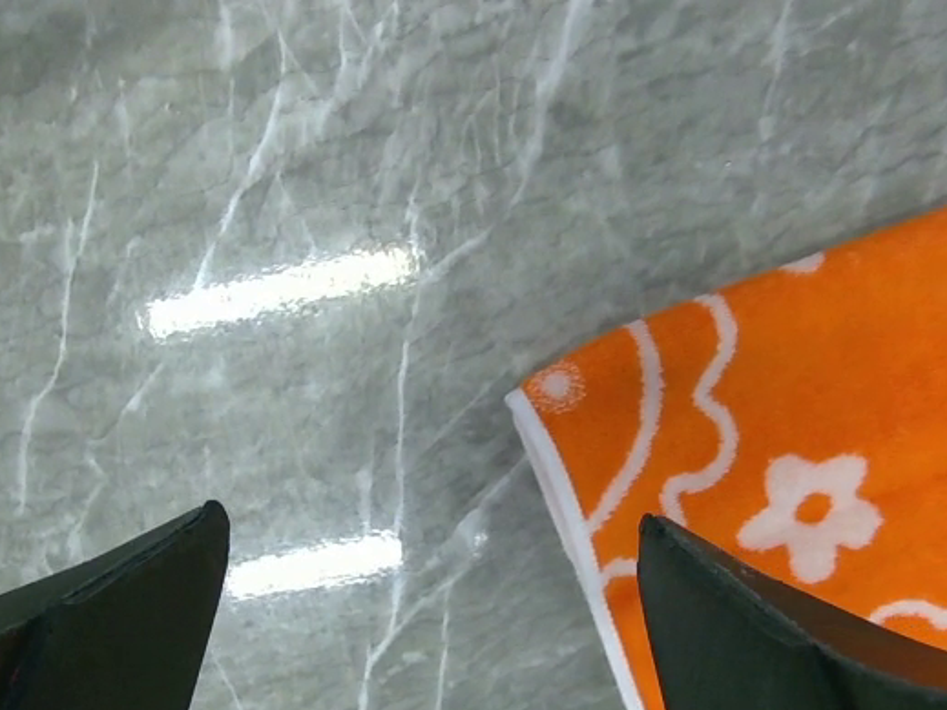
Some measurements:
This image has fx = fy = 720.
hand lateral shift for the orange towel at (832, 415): right by 14 cm
